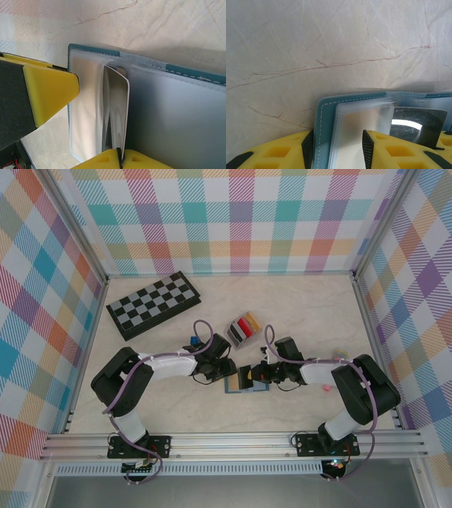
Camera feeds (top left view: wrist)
Find the depth of the open wallet at (194,119). [centimeters] A rough figure will do.
Answer: Roughly 7 cm
Is distance camera to the dark credit card at (117,110) smaller than 6 cm? (yes/no)
Answer: No
Measure the open wallet at (194,119) to the dark credit card at (117,110), straight line. [centimeters] A rough figure will do.
Answer: Roughly 4 cm
Estimate the distance between the camera and the surface at (181,137). [centimeters] A rough figure will do.
Answer: Roughly 8 cm
Do you think the surface at (7,55) or the surface at (122,15) is closer to the camera?
Answer: The surface at (122,15)
At what distance from the camera does the surface at (30,36) appear (centimeters)? A rough figure will do.
Answer: Roughly 26 cm
